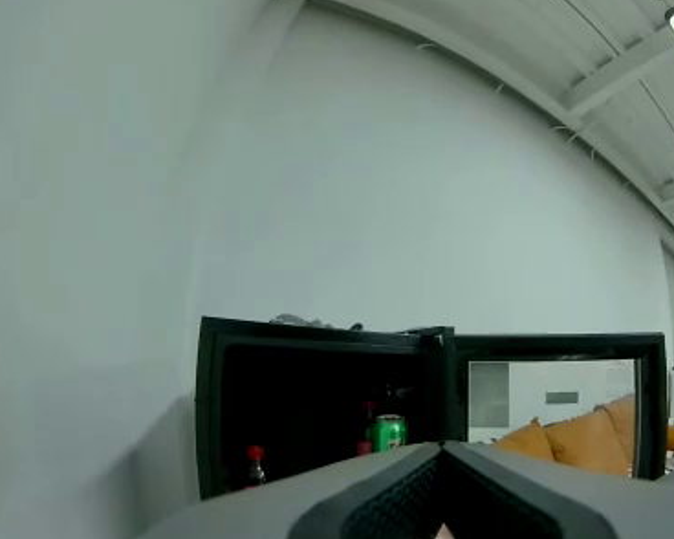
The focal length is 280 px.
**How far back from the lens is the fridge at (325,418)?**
61.2 centimeters.

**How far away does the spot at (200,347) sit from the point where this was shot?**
39.4 centimeters.

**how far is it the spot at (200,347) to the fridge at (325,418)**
36.0 centimeters.

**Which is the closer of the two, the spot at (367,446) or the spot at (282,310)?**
The spot at (367,446).

